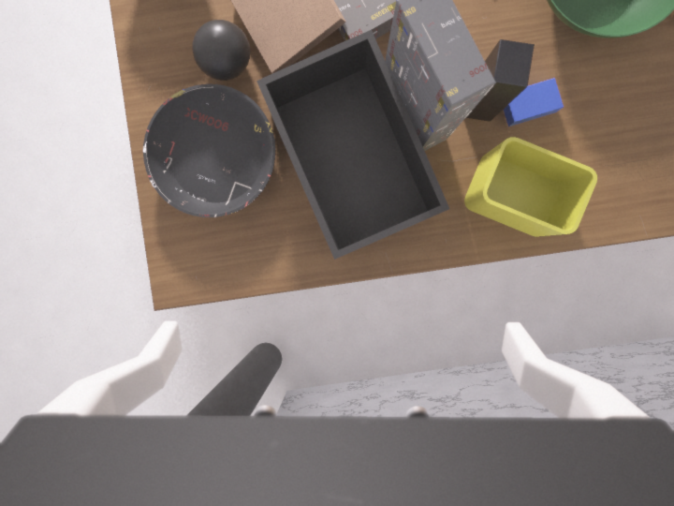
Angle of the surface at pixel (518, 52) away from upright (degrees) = 90
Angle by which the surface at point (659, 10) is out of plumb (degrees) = 25
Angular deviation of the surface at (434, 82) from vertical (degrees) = 1
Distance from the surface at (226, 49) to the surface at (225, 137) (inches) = 3.5
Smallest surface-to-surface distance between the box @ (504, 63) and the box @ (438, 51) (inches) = 1.0
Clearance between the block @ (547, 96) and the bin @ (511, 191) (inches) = 1.2
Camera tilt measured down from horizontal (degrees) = 89
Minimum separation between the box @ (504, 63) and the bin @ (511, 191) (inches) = 1.3
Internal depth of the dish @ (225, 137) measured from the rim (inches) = 1.1
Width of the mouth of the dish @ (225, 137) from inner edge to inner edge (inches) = 5.0
